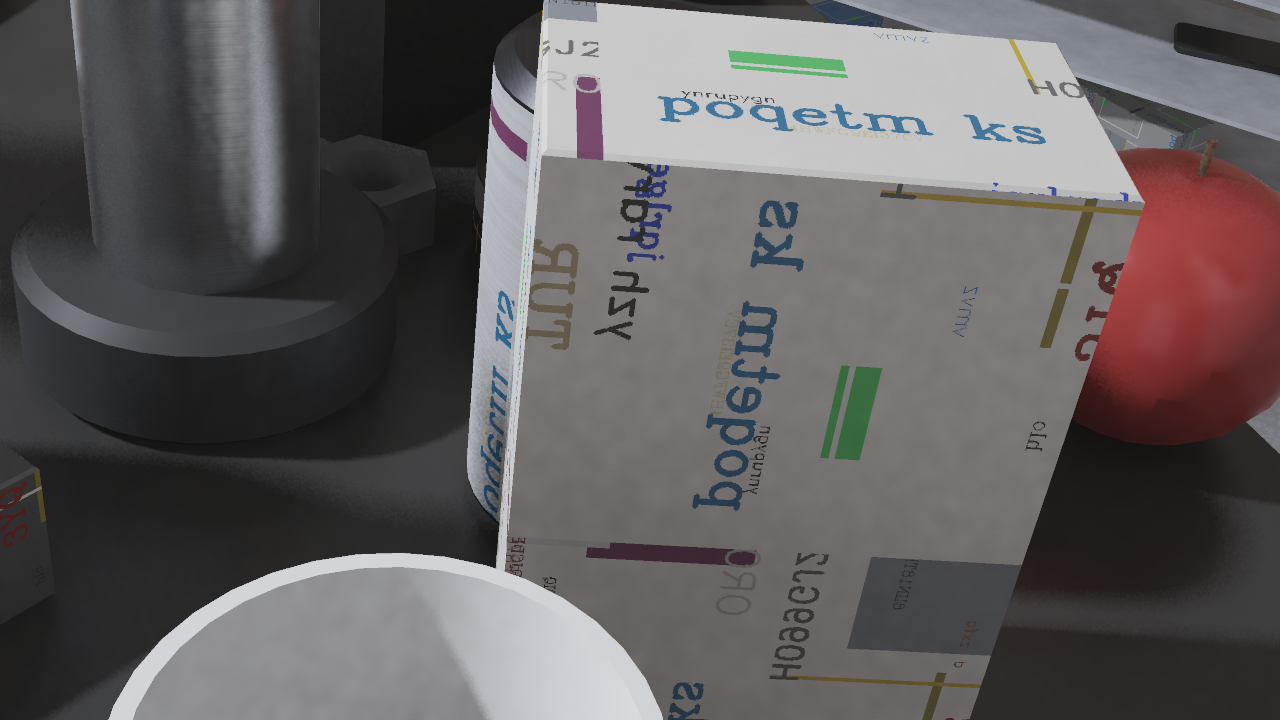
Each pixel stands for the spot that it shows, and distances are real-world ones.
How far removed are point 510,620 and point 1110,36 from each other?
5.887 feet

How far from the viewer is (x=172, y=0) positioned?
368 millimetres

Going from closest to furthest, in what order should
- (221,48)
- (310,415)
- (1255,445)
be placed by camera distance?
(221,48), (310,415), (1255,445)

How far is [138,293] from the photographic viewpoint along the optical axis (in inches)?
16.24

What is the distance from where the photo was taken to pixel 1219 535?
17.30 inches

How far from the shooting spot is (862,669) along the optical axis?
12.87 inches

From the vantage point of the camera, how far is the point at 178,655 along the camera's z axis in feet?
0.744

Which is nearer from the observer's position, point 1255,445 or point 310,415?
point 310,415

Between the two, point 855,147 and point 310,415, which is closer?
point 855,147

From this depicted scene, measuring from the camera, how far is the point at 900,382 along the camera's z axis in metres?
0.285

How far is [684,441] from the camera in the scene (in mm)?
290

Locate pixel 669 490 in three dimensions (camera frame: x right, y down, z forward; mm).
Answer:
(5, 23, 297)

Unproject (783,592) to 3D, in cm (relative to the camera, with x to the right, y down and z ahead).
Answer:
(2.7, 4.4, 31.3)

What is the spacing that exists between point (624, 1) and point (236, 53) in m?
0.090

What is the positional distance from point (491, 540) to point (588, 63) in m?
0.159

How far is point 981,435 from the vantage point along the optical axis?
0.292 metres

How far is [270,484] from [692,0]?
0.340m

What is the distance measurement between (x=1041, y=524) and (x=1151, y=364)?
0.050m

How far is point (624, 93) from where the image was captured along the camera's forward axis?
0.897 ft

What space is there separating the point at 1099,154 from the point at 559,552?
0.118 metres

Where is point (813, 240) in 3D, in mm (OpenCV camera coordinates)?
(28, -19, 267)

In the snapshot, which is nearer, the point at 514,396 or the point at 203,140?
the point at 514,396

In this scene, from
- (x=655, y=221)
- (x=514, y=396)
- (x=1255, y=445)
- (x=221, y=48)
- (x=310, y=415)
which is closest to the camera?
(x=655, y=221)
